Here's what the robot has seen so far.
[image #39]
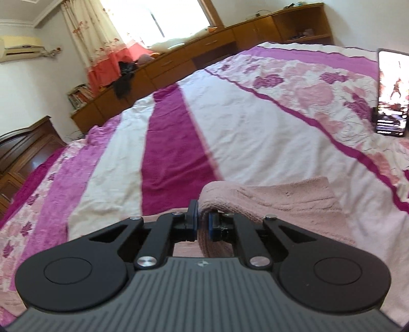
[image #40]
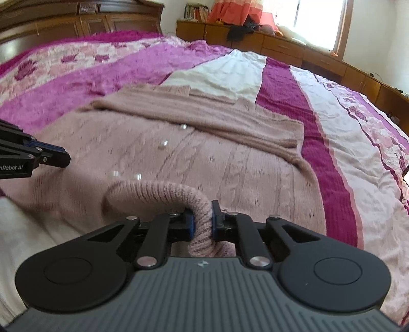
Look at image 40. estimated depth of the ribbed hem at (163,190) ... 0.12 m
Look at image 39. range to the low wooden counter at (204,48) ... 1.96 m
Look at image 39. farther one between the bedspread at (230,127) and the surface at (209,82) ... the surface at (209,82)
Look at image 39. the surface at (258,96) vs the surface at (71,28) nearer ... the surface at (258,96)
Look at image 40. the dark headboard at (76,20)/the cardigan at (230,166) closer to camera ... the cardigan
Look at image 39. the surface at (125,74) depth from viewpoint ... 1.93 m
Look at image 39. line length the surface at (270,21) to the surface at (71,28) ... 2.55 m
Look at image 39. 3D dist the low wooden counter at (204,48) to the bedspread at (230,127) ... 1.95 m
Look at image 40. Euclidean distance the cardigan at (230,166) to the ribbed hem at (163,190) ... 0.15 m
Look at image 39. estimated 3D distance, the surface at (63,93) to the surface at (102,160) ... 2.17 m
